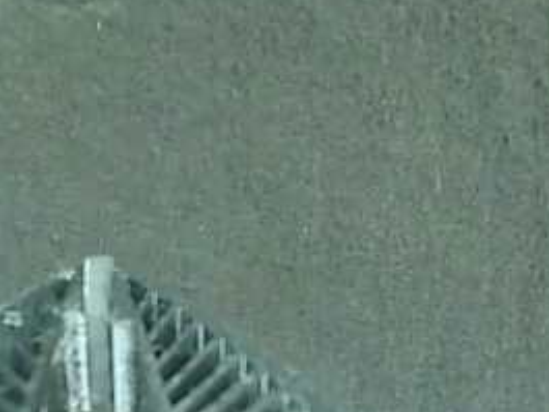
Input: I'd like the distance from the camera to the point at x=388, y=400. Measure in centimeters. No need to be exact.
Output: 26 cm
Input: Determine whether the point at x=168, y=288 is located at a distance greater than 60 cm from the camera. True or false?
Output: false
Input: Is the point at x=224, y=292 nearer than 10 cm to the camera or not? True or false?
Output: false
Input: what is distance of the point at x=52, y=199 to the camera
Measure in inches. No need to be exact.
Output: 9 in
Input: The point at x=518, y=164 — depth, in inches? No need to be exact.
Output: 9 in
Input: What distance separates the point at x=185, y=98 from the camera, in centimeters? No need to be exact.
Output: 22 cm
